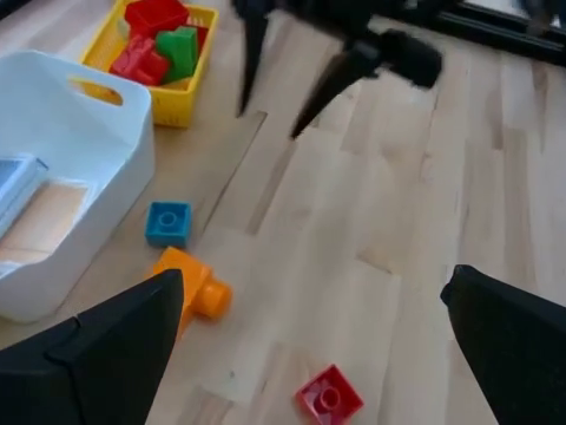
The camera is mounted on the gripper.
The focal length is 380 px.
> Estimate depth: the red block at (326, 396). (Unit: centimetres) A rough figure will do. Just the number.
26
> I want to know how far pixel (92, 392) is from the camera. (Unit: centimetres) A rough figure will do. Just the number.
6
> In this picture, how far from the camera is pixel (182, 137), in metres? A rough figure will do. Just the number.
0.39
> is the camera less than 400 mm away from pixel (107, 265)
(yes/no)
Yes.
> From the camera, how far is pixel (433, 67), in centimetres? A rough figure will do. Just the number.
26
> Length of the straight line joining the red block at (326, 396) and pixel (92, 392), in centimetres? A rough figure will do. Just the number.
22
